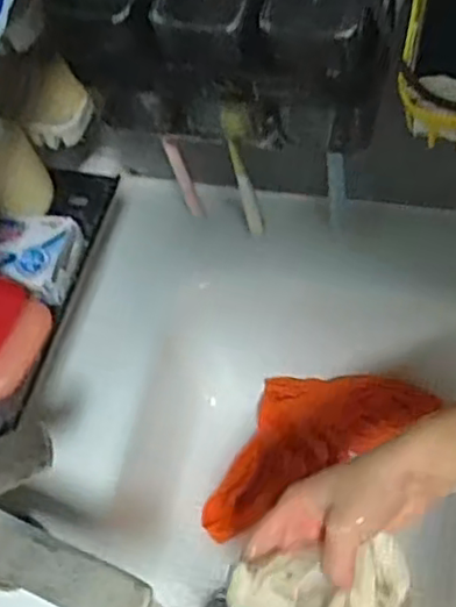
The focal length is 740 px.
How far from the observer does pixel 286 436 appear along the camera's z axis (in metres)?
0.72

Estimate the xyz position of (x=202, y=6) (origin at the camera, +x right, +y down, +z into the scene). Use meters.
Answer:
(-0.014, -0.183, 0.464)

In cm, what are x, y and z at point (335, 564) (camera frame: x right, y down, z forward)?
(6.6, 15.9, 43.7)

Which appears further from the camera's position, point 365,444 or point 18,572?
point 365,444

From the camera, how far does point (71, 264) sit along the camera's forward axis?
579 mm

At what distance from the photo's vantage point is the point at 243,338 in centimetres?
78.2

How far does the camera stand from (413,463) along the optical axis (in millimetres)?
435

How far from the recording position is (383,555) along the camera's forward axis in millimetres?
468

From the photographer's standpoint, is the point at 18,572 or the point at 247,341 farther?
the point at 247,341

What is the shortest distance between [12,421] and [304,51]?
31.3cm

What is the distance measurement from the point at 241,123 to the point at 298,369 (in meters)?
0.33

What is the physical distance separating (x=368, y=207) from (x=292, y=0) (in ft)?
1.10

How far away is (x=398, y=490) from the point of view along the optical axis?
433 millimetres

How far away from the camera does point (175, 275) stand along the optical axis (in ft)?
2.48

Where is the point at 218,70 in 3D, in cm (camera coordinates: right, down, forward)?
(-0.5, -15.1, 48.4)

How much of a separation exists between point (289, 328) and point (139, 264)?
16.7 cm

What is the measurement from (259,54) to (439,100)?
0.406ft

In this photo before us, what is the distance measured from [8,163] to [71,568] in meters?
0.30

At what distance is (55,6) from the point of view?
18.87 inches

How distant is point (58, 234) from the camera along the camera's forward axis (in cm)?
56.9
